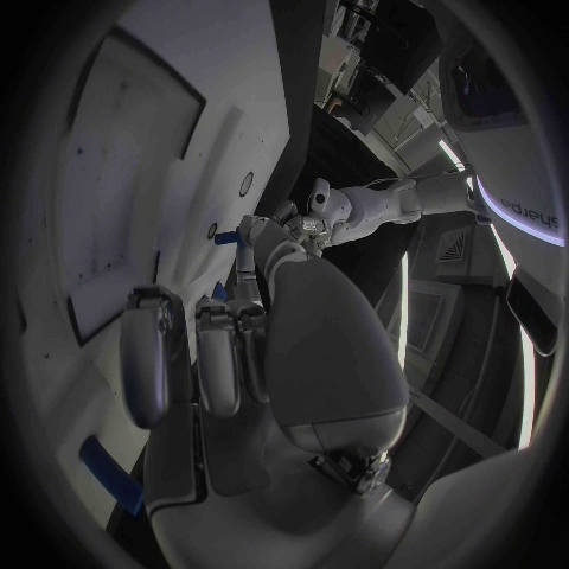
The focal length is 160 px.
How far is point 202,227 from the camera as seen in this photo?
102mm

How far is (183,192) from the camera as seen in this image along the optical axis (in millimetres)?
75

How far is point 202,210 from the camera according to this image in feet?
0.30

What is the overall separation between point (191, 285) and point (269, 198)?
0.22m

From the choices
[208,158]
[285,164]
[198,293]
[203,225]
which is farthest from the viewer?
[285,164]

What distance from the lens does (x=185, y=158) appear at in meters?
0.06

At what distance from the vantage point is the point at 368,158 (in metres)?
1.01

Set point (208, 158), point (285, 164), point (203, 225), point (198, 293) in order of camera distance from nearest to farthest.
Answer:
point (208, 158), point (203, 225), point (198, 293), point (285, 164)

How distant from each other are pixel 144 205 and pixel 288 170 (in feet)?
1.11

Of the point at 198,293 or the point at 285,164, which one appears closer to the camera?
the point at 198,293

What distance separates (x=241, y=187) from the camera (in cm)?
13.2

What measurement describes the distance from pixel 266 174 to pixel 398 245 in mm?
1190

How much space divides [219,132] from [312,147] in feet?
3.95

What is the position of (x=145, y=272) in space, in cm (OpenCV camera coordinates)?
(-5.5, -0.4, 5.0)

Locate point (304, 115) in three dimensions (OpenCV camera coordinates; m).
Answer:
(0.037, -0.218, 0.201)

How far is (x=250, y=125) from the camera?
8.6cm

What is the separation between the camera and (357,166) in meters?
1.01

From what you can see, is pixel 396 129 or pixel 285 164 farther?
pixel 396 129

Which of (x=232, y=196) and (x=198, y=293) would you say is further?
(x=198, y=293)

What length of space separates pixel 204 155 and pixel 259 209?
204mm

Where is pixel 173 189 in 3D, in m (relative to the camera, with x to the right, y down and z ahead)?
(-0.056, -0.040, 0.066)

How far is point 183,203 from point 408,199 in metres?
0.53

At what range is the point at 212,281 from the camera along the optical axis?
0.18 m
